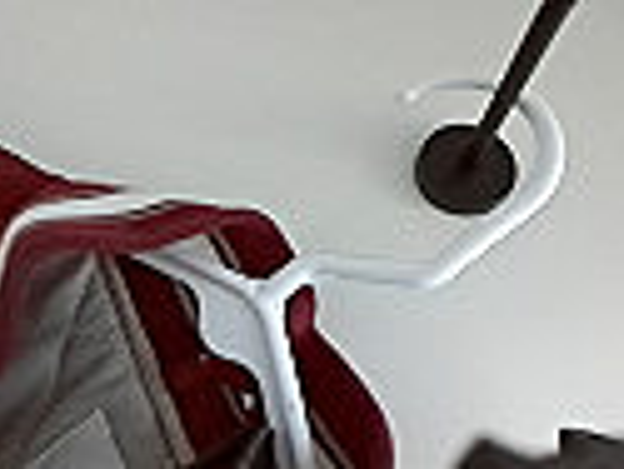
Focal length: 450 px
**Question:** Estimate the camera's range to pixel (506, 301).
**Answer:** 18.6 centimeters

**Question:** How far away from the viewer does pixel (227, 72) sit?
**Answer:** 22.7 centimeters

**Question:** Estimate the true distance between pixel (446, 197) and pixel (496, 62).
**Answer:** 8.6 centimeters

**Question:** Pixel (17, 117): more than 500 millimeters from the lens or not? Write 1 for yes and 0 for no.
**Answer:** 0

